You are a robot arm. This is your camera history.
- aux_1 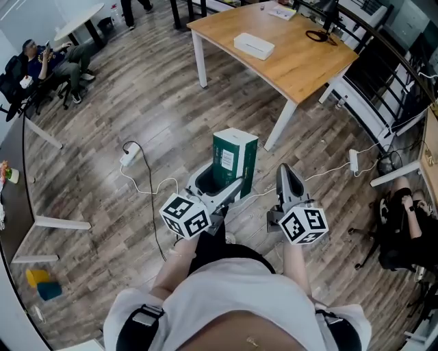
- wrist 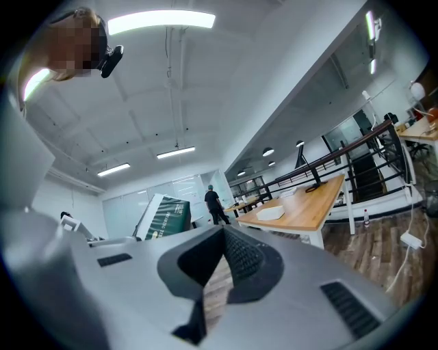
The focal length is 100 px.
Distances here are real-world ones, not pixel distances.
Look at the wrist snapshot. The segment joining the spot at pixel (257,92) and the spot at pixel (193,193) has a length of 3.7 m.
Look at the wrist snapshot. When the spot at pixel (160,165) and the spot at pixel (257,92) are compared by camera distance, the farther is the spot at pixel (160,165).
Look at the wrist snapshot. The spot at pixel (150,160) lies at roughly 3.8 m from the camera.
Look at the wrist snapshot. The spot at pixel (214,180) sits 4.5 m from the camera.
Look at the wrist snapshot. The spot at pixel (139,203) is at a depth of 3.3 m.
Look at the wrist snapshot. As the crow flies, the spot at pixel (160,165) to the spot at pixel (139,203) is 1.7 m.
